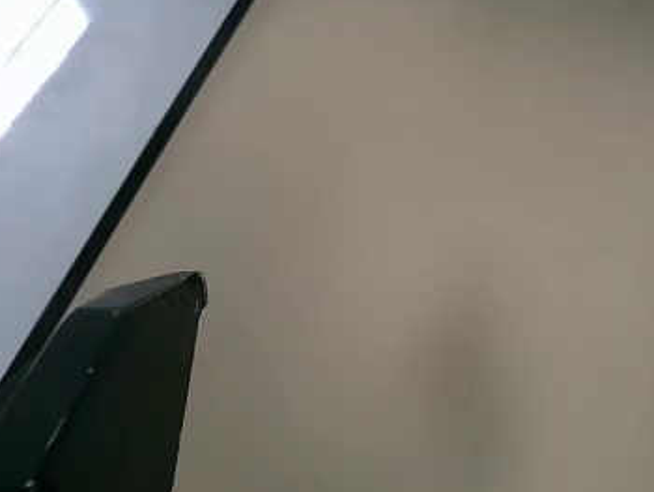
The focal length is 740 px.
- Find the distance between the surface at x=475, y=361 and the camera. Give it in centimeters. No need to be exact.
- Looks like 19 centimeters.
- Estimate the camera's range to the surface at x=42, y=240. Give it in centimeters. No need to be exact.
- Roughly 21 centimeters from the viewpoint.
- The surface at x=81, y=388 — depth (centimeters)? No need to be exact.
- It's 7 centimeters away.
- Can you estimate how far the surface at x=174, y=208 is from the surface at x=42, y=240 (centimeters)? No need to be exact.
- Straight line: 4 centimeters.
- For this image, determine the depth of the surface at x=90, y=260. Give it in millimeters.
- Roughly 210 millimeters from the viewpoint.
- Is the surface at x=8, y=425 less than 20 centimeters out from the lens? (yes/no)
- yes
